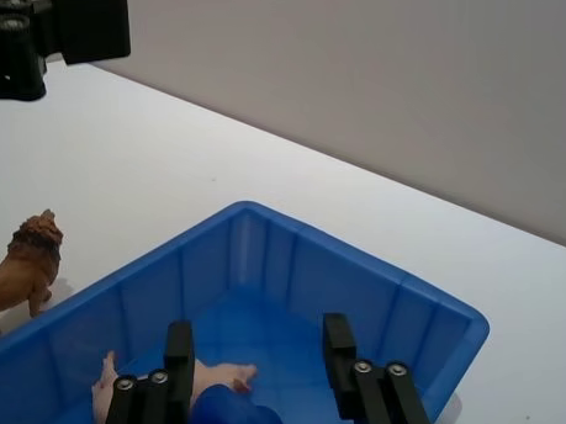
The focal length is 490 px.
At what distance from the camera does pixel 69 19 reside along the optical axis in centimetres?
11.6

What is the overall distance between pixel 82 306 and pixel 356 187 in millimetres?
329

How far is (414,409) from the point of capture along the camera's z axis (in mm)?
137

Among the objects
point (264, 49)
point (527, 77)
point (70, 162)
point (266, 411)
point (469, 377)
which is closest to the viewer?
point (266, 411)

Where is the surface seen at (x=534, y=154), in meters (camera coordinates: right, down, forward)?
(0.225, -0.052, 0.452)

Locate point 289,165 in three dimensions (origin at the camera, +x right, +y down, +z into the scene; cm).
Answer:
(0.6, -5.1, 53.6)

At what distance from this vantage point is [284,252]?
33.3cm

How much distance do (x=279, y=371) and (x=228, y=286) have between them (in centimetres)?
7.8

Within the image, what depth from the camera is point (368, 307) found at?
1.011 feet

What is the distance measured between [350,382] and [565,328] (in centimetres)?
29.1

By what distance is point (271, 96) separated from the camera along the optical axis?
0.591m

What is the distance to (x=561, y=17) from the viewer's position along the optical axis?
39.9cm

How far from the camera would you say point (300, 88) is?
1.847 ft

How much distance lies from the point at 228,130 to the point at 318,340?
0.336 m

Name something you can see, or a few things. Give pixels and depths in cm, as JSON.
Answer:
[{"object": "reddish-brown lion figurine", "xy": [6, 286], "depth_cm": 29.0}]

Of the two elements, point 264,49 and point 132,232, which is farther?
point 264,49

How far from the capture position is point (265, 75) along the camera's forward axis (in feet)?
1.919

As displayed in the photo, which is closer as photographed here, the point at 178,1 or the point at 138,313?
the point at 138,313
